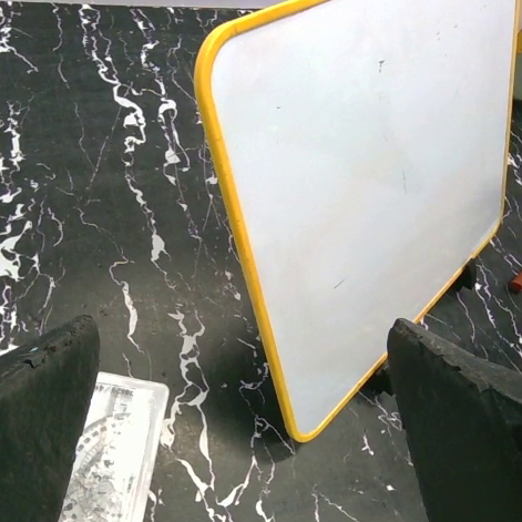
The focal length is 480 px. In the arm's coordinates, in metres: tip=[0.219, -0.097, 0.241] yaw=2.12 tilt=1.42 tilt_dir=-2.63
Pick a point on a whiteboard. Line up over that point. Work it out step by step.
Whiteboard: pixel (354, 88)
Going straight down, the gripper lands at: (163, 457)
Offset right in the picture ≈ 0.071 m
Offset up in the picture ≈ 0.168 m
Picture right, in the arm's axes = (cos(yaw), sin(yaw)) = (cos(2.12), sin(2.12)) = (-0.522, 0.853)
Picture up, in the arm's axes = (-sin(yaw), cos(yaw)) = (-0.853, -0.522)
Move = offset right × picture right + offset up × picture up = 0.071 × (-0.522, 0.853) + 0.168 × (-0.853, -0.522) = (-0.180, -0.027) m
New position = tip + move = (0.219, -0.097) + (-0.180, -0.027) = (0.039, -0.124) m
Length of the move = √((-0.180)² + (-0.027)²) = 0.182 m
Lined up already (within 0.02 m)? 0.182 ≥ 0.02, so no
